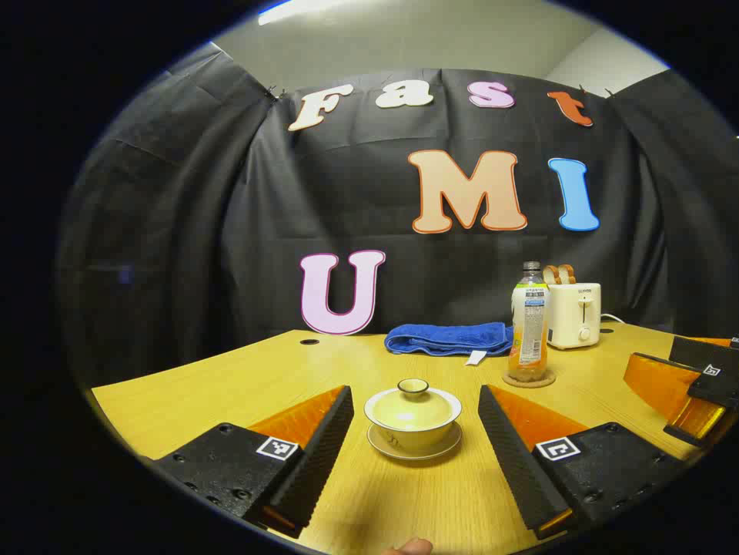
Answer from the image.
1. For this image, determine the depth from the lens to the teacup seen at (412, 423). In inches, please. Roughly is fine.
6 inches
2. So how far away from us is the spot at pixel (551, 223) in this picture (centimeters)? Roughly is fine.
58 centimeters
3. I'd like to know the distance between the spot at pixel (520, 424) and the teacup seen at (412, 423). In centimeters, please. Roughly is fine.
11 centimeters
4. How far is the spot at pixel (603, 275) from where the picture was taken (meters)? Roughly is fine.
0.52 meters
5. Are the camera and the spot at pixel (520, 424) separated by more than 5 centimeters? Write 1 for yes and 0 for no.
1
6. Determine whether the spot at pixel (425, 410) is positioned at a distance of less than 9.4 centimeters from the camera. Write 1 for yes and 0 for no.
0
